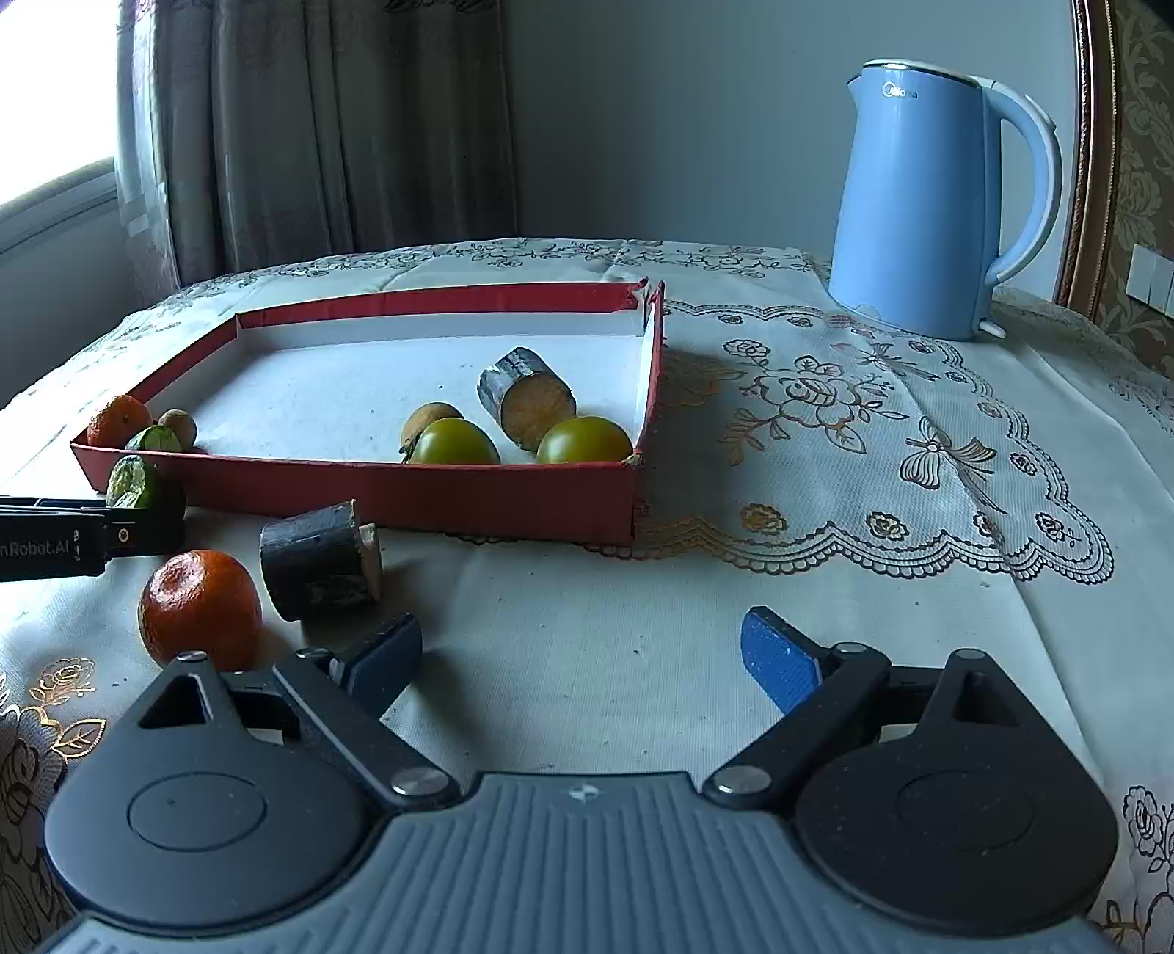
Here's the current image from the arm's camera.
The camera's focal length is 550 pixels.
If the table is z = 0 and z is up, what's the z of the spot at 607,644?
Its height is 0.0 cm.

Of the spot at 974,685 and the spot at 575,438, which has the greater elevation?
The spot at 974,685 is higher.

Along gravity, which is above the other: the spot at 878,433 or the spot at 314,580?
The spot at 314,580 is higher.

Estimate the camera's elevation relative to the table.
The camera is at 13.3 cm.

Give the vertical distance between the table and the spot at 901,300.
It's 2.1 cm up.

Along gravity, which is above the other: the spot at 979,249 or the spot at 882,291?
The spot at 979,249 is higher.

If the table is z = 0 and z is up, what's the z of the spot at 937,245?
Its height is 7.4 cm.

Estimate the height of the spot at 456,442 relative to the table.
It's 3.2 cm up.

